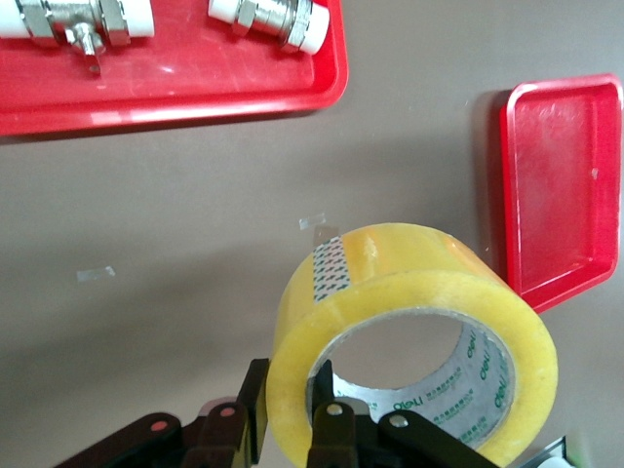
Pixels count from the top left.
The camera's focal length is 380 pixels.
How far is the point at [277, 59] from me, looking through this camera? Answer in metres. 0.37 m
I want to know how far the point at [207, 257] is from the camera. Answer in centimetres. 37 cm
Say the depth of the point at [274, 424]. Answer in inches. 6 in
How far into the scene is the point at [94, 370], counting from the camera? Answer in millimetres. 342 mm
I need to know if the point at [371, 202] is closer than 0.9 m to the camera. yes
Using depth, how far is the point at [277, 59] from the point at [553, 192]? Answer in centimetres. 49 cm
